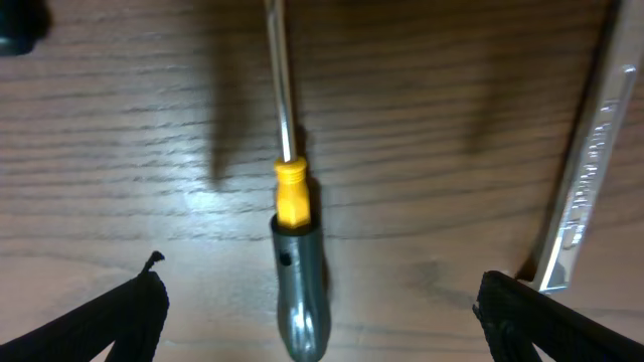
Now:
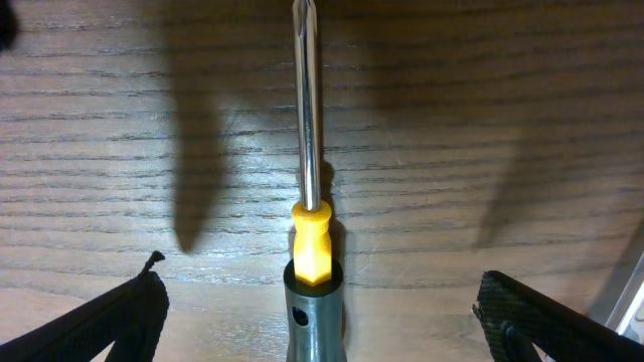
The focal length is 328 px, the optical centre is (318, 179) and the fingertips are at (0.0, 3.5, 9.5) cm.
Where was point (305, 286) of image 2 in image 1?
[288, 228]
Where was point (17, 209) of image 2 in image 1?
[41, 180]
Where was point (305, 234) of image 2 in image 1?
[285, 182]
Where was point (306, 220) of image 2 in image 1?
[285, 169]
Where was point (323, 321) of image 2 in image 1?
[305, 260]
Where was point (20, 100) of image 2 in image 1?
[49, 81]
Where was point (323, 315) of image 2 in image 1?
[304, 254]
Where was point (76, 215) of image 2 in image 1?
[92, 183]
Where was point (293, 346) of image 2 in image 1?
[281, 288]
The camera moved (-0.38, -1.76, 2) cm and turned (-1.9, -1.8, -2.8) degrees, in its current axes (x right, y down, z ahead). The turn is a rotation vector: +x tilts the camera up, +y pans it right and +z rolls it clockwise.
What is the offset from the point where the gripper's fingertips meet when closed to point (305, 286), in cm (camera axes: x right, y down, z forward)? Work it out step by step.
Match in image 1: (288, 228)
Lens distortion: small
Corrected for the turn = (288, 228) rotated by (1.9, 1.8, 2.8) degrees = (296, 216)
Shift in y = 216 - 286 = -70 px
Pixels from centre = 216 - 179 = 37 px
Depth = (focal length × move down - pixels from centre × move ahead) / shift = (328 × (-1.76) - 37 × 2) / (-70) = (-577.28 - 74) / (-70) = -651.28 / (-70) = 9.3 cm
Right of the camera = (x - centre x) × depth / focal length = (305 - 318) × 9.3 / 328 = -0.4 cm
Down from the camera = (y - centre y) × depth / focal length = (286 - 179) × 9.3 / 328 = 3.0 cm
Offset = (right, down, depth) - fingertips = (-0.4, 3.0, 9.3) - (0.0, 3.5, 9.5) = (-0.4, -0.5, -0.2) cm
Would the fingertips close on that exact spot? yes
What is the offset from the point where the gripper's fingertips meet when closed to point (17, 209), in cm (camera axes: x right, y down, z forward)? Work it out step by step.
Match in image 1: (41, 180)
Lens distortion: small
Corrected for the turn = (41, 180) rotated by (1.9, 1.8, 2.8) degrees = (58, 156)
Shift in y = 156 - 209 = -53 px
Pixels from centre = 156 - 179 = -23 px
Depth = (focal length × move down - pixels from centre × move ahead) / shift = (328 × (-1.76) - (-23) × 2) / (-53) = (-577.28 - (-46)) / (-53) = -531.28 / (-53) = 10.0 cm
Right of the camera = (x - centre x) × depth / focal length = (17 - 318) × 10.0 / 328 = -9.2 cm
Down from the camera = (y - centre y) × depth / focal length = (209 - 179) × 10.0 / 328 = 0.9 cm
Offset = (right, down, depth) - fingertips = (-9.2, 0.9, 10.0) - (0.0, 3.5, 9.5) = (-9.2, -2.6, 0.5) cm
Would the fingertips close on that exact spot? no
